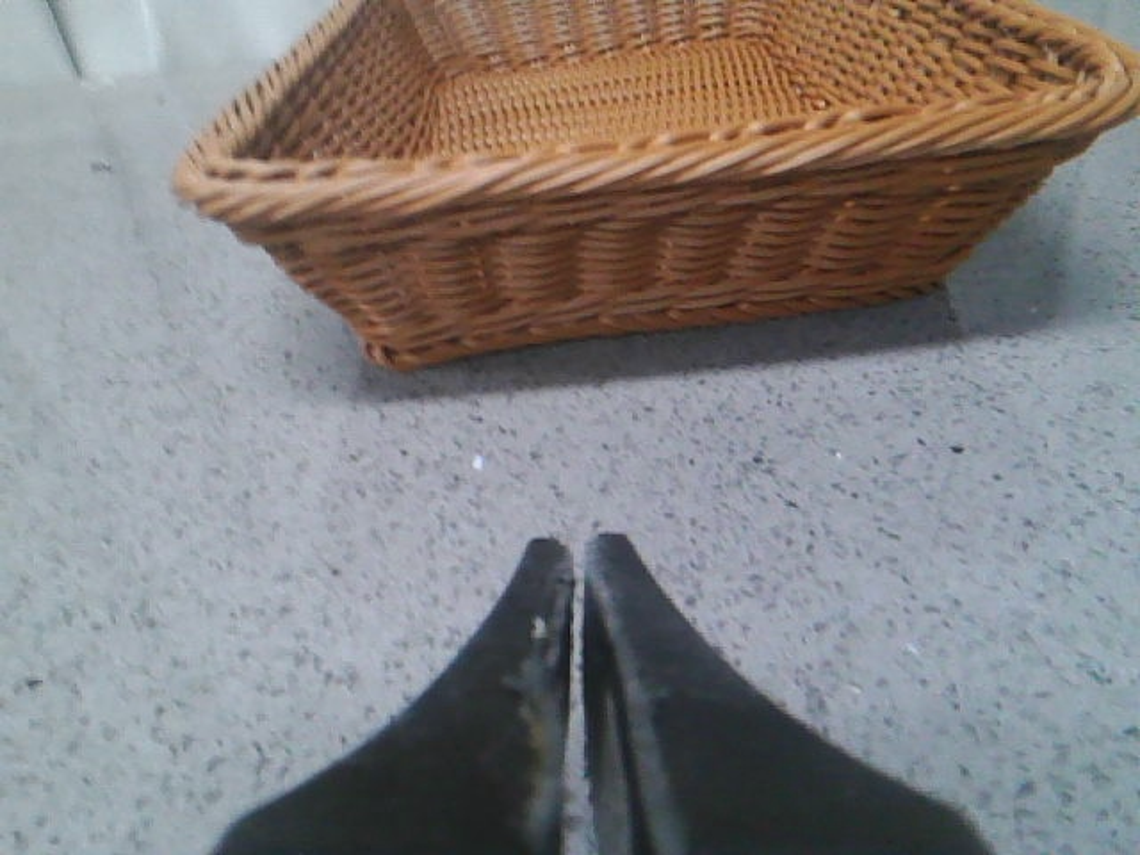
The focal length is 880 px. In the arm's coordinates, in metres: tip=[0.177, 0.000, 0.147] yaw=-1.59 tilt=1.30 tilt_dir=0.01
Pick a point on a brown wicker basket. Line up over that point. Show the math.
Brown wicker basket: pixel (481, 173)
Going straight down, the gripper lands at: (587, 817)
Error right in the picture ≈ -0.018 m
Error up in the picture ≈ 0.112 m
Picture right, in the arm's axes = (cos(yaw), sin(yaw)) = (cos(-1.59), sin(-1.59)) = (-0.019, -1.000)
Picture up, in the arm's axes = (-sin(yaw), cos(yaw)) = (1.000, -0.019)
Move = error right × picture right + error up × picture up = -0.018 × (-0.019, -1.000) + 0.112 × (1.000, -0.019) = (0.112, 0.016) m
New position = tip + move = (0.177, 0.000) + (0.112, 0.016) = (0.289, 0.016) m
Length of the move = √(0.112² + 0.016²) = 0.113 m
Lined up to begin with (within 0.02 m)? 0.113 ≥ 0.02, so no
